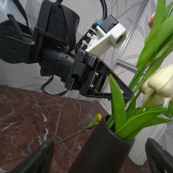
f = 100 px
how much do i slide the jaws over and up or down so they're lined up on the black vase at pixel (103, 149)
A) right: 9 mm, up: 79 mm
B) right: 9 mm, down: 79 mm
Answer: B)
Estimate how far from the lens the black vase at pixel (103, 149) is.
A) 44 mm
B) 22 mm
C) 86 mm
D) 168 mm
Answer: D)
